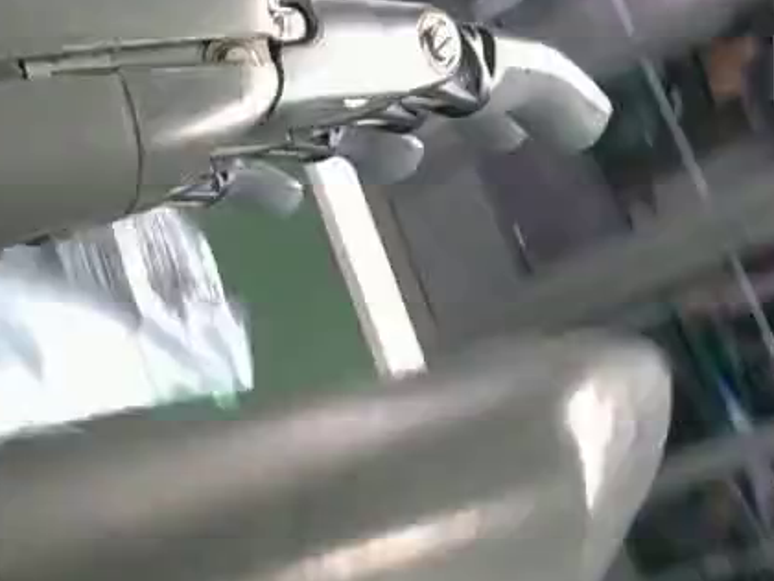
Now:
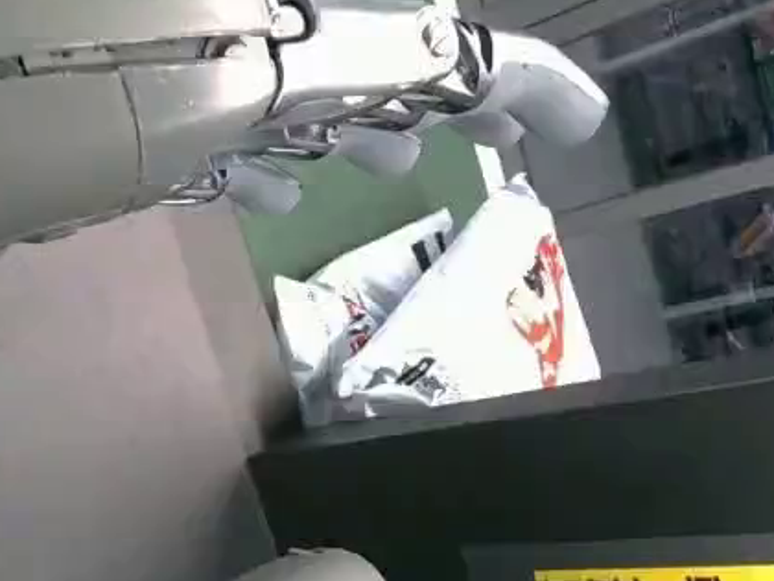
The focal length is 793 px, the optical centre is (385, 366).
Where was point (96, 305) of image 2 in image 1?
out of view
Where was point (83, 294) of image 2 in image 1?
out of view
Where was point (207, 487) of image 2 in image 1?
out of view
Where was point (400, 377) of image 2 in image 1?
out of view
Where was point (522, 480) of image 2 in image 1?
out of view
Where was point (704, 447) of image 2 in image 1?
out of view
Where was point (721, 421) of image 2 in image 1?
out of view
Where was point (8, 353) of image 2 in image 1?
out of view
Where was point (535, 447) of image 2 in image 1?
out of view
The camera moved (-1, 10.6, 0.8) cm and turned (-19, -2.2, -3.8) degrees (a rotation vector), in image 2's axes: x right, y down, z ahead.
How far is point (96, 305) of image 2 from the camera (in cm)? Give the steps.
In image 1: out of view, so can't triangulate
Depth by eye: about 29.1 cm
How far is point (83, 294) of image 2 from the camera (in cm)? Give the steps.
In image 1: out of view, so can't triangulate
Depth by eye: about 28.6 cm
